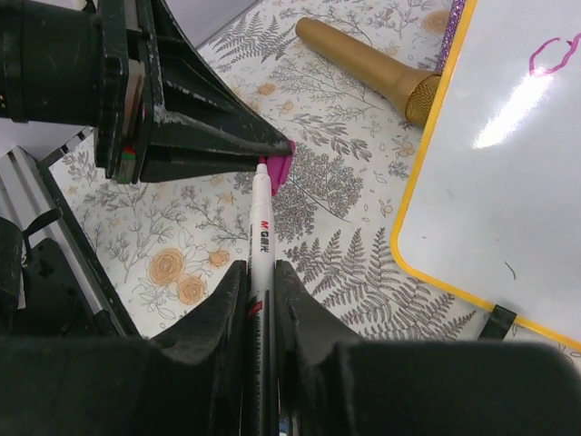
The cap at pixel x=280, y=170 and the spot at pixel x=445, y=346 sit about 198 mm from each other.
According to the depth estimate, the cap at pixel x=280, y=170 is 228 mm from the camera.
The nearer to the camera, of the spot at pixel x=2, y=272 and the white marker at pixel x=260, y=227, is the white marker at pixel x=260, y=227.
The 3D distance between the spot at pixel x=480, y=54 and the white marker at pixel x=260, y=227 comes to 185 mm.
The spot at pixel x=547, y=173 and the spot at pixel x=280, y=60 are 347 mm apart.
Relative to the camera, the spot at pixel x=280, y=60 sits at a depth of 492 mm.
